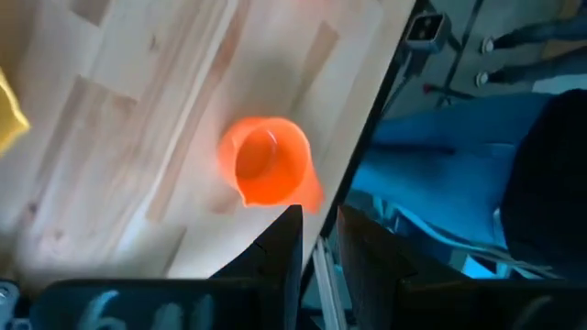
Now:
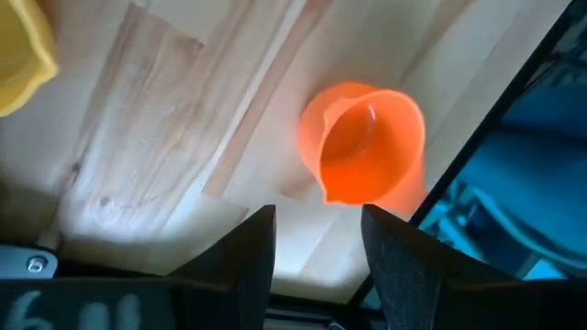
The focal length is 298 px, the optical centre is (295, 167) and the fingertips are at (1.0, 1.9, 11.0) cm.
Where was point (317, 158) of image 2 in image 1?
[233, 173]
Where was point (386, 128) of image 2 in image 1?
[283, 147]
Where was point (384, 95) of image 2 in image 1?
[274, 122]
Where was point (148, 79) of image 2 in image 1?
[94, 131]
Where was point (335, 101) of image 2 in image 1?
[239, 129]
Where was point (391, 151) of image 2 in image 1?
[289, 163]
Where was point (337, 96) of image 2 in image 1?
[240, 126]
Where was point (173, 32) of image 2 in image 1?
[113, 95]
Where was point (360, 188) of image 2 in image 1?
[273, 193]
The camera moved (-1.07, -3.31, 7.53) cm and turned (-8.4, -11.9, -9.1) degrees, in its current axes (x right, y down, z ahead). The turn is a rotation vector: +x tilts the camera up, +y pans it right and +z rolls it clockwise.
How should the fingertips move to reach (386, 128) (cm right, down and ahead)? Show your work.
Match in image 1: (283, 147)
Lens distortion: small
Without the rotation = (283, 147) rotated by (8.4, 11.9, 9.1) degrees = (353, 105)
Disparity in x = 353 − 386 = -33 px
Pixels from centre = 353 − 295 = 58 px
Depth = (focal length × move right − pixels from centre × move ahead) ÷ disparity = (298 × (-1.07) − 58 × 7.53) ÷ (-33) = (-318.86 − 436.74) ÷ (-33) = -755.6 ÷ (-33) = 22.9 cm
Right of the camera = (x − centre x) × depth ÷ focal length = (386 − 295) × 22.9 ÷ 298 = 7.0 cm
Down from the camera = (y − centre y) × depth ÷ focal length = (128 − 167) × 22.9 ÷ 298 = -3.0 cm
From the fingertips = (right, down, depth) − fingertips = (7.0, -3.0, 22.9) − (1.0, 1.9, 11.0) = (6.0, -4.9, 11.9) cm
Between the fingers? no
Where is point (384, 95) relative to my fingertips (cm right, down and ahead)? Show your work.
Match in image 1: (274, 122)
Lens distortion: small
Without the rotation = (274, 122) rotated by (8.4, 11.9, 9.1) degrees = (348, 77)
Disparity in x = 348 − 384 = -36 px
Pixels from centre = 348 − 295 = 53 px
Depth = (focal length × move right − pixels from centre × move ahead) ÷ disparity = (298 × (-1.07) − 53 × 7.53) ÷ (-36) = (-318.86 − 399.09) ÷ (-36) = -717.95 ÷ (-36) = 19.9 cm
Right of the camera = (x − centre x) × depth ÷ focal length = (384 − 295) × 19.9 ÷ 298 = 5.9 cm
Down from the camera = (y − centre y) × depth ÷ focal length = (95 − 167) × 19.9 ÷ 298 = -4.8 cm
From the fingertips = (right, down, depth) − fingertips = (5.9, -4.8, 19.9) − (1.0, 1.9, 11.0) = (4.9, -6.7, 8.9) cm
Between the fingers? no
